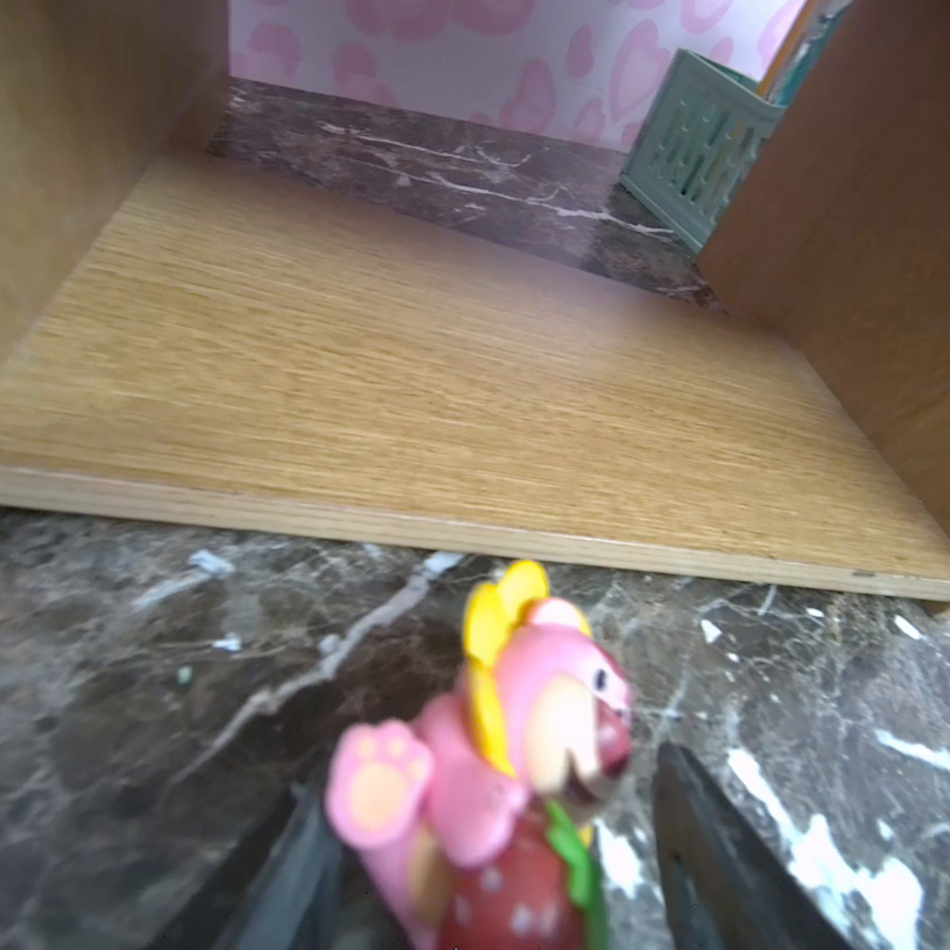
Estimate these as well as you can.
(1) Are my fingertips within 4.7 cm of the pink bear toy @ (435, 783)? True or false?
Solution: True
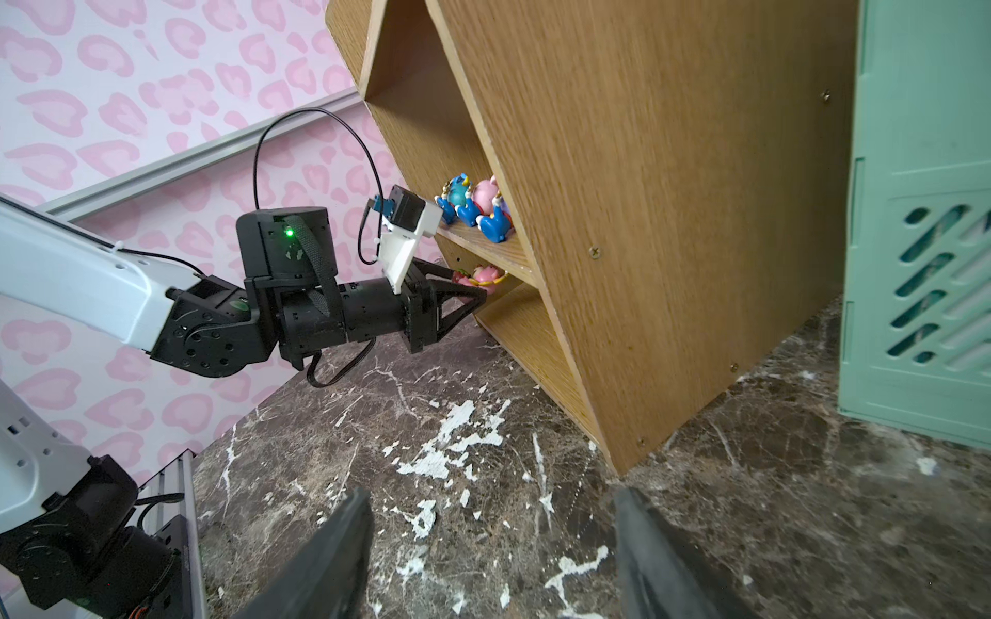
(2) Are my fingertips within 10 cm of the pink toy @ (480, 192)? True or false?
Solution: False
